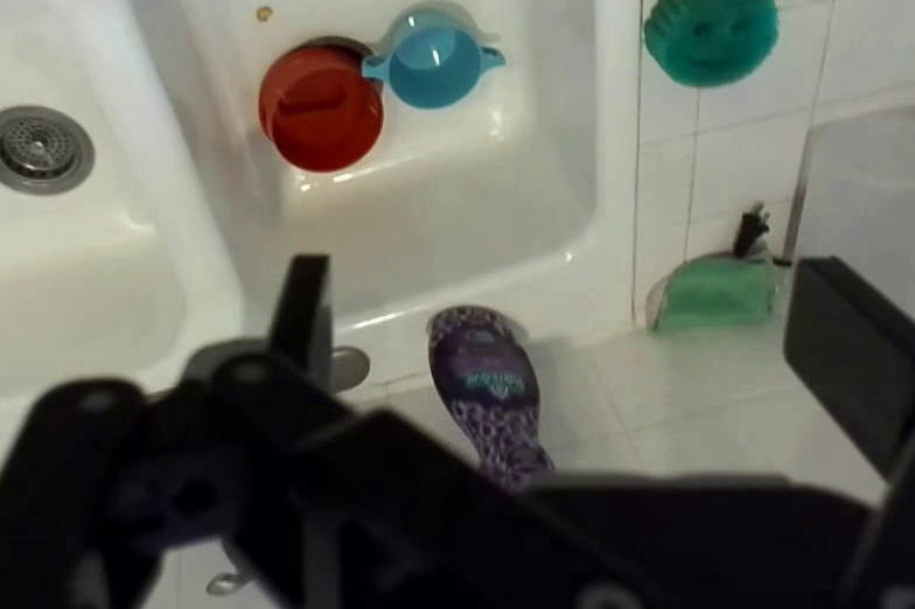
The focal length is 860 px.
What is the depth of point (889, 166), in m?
0.77
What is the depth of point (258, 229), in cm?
94.0
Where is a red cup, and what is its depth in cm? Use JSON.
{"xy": [321, 99], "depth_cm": 90.8}
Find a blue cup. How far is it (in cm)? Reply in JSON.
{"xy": [434, 62], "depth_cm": 86.6}
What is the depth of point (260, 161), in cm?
94.2
